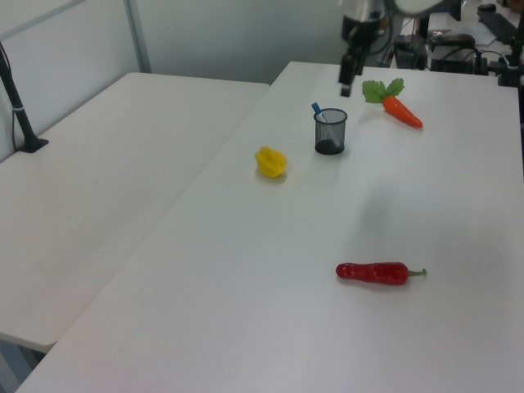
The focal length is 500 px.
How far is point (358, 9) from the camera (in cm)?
93.5
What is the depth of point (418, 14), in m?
0.830
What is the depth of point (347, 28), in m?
0.982
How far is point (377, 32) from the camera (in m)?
0.984
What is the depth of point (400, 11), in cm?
83.3
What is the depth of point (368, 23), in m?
0.967
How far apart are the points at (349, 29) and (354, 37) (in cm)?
1.8
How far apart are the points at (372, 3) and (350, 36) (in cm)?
8.1
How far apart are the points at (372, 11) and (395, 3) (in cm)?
11.1
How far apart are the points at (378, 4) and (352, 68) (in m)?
0.127
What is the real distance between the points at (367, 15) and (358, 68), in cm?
11.5
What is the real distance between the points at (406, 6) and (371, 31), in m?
0.156
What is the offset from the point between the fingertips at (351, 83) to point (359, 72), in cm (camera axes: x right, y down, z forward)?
2.2, -3.1, 2.2
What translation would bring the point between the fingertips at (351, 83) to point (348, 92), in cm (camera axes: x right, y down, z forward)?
-1.5, 2.7, -4.4
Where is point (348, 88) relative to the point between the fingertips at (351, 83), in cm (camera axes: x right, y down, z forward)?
-1.7, 2.1, -5.7
